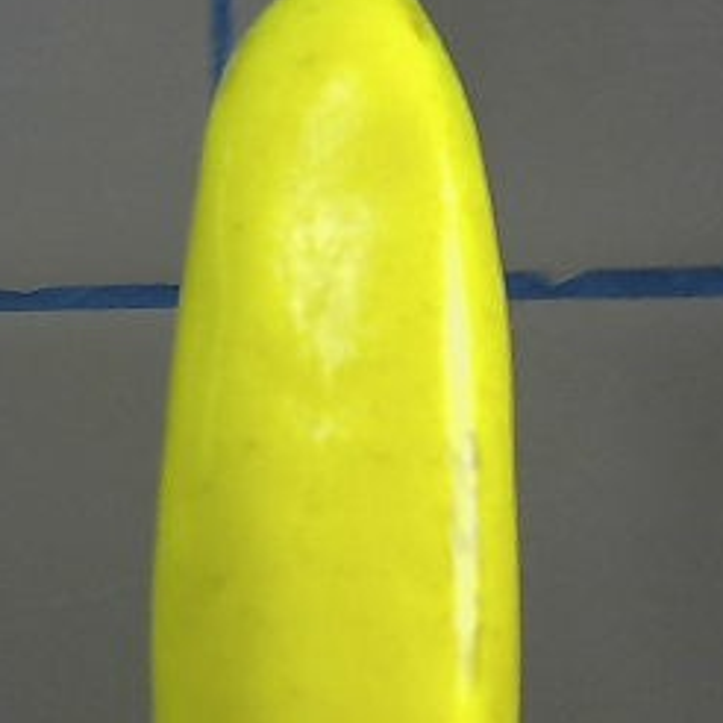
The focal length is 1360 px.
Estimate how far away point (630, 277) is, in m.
0.447
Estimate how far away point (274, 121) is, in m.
0.138
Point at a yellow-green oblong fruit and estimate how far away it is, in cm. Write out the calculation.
Location: (336, 521)
Endpoints: (168, 440), (512, 440)
Size in the image = 512 - 168 = 344 px
Real size: about 3.3 cm
Distance = focal length * real size / size in the image = 1360 * 3.3 / 344 = 13.0 cm
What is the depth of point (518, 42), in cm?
47.7
